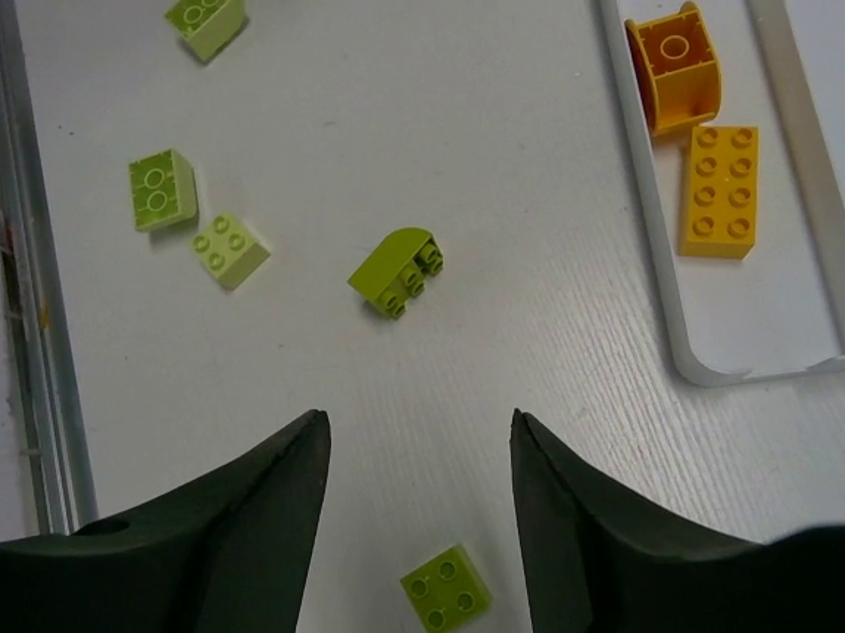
Q: Project the fingertip-to-square green lego located at (205, 22) vector onto the approach axis: how long is it? (Unit: inches)
A: About 12.6in, forward only.
Q: Project the fingertip-to-lime green lego located at (389, 278) vector onto the approach axis: how long is it? (Unit: inches)
A: About 5.4in, forward only.
Q: distance left right from fingers to the square green lego located at (205, 22)? (Unit: inches)
A: My estimate is 5.9in left.
